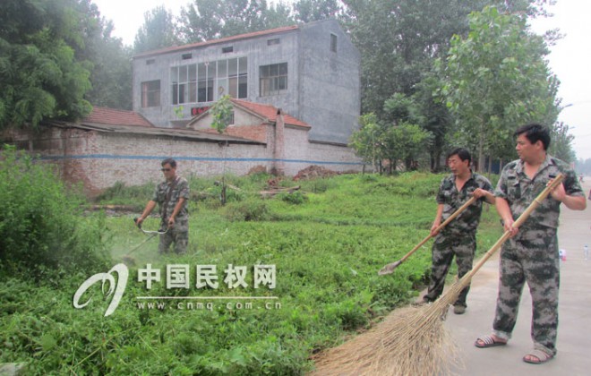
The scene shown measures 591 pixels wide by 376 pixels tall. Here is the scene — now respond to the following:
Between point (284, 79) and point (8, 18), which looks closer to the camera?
point (8, 18)

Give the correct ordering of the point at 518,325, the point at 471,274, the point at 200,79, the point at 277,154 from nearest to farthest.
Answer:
the point at 471,274
the point at 518,325
the point at 277,154
the point at 200,79

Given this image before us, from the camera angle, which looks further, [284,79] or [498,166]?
[498,166]

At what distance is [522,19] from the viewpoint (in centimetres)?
1148

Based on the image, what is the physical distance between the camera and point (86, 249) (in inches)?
184

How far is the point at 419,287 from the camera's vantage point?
547 cm

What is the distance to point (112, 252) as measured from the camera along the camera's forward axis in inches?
210

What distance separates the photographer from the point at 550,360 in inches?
134

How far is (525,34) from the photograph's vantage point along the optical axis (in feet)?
42.3

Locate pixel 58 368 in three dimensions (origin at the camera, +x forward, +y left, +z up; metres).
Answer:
(2.83, 1.49, -1.14)

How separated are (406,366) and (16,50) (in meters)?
14.7

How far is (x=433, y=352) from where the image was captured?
10.3 ft

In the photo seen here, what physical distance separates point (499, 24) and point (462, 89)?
1.66 m

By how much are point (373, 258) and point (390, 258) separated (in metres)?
0.29

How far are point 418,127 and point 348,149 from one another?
4.98 metres

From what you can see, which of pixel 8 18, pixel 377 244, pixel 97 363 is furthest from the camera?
pixel 8 18

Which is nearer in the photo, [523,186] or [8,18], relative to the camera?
[523,186]

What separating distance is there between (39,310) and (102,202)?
10.1 m

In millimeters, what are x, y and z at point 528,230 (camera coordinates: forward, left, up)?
(3516, -1822, -332)

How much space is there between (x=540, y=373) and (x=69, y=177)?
1452 cm

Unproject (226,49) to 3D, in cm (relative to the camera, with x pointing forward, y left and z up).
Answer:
(2486, 383, 764)

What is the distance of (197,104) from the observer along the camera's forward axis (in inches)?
1011

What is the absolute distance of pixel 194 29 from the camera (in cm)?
3822
